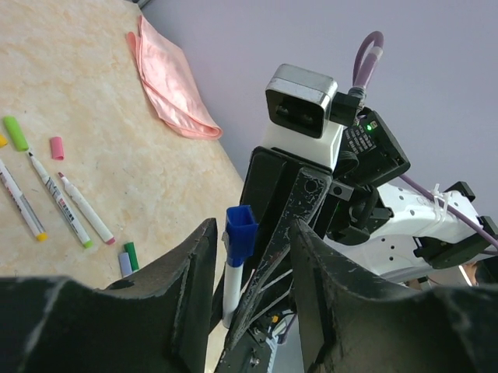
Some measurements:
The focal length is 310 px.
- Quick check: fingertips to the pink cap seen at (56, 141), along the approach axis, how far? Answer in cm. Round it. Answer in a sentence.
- Along the gripper's pointing direction, the pink cap seen at (56, 141) lies ahead of the fingertips by 22cm.
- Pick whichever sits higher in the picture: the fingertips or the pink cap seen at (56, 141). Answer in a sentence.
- In the picture, the pink cap seen at (56, 141) appears higher than the fingertips.
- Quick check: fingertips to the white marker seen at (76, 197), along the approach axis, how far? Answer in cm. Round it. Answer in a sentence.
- Along the gripper's pointing direction, the white marker seen at (76, 197) lies ahead of the fingertips by 16cm.
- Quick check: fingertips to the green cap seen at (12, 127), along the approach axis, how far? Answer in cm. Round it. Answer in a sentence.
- Along the gripper's pointing direction, the green cap seen at (12, 127) lies ahead of the fingertips by 20cm.
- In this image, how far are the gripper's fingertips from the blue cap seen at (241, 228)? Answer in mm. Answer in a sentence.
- The Euclidean distance from the gripper fingertips to the blue cap seen at (241, 228) is 17mm.
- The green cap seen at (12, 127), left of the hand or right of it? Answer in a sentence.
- To bring the tool in line with the green cap seen at (12, 127), nudge it left.
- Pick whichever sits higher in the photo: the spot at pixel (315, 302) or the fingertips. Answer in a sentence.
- In the photo, the fingertips appear higher than the spot at pixel (315, 302).
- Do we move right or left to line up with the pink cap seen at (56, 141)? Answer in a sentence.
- The pink cap seen at (56, 141) lies to the gripper's left.
